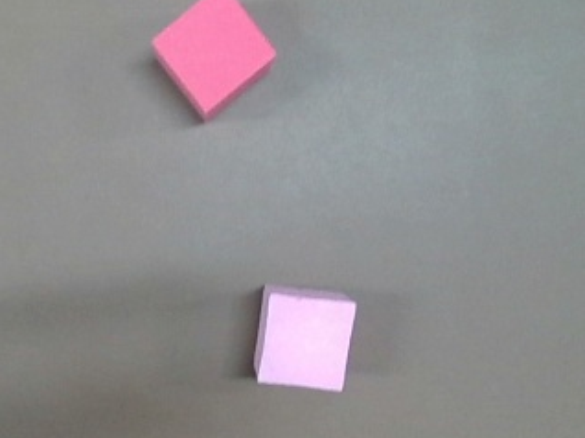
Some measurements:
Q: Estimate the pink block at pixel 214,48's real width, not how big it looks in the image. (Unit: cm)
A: 6.3 cm
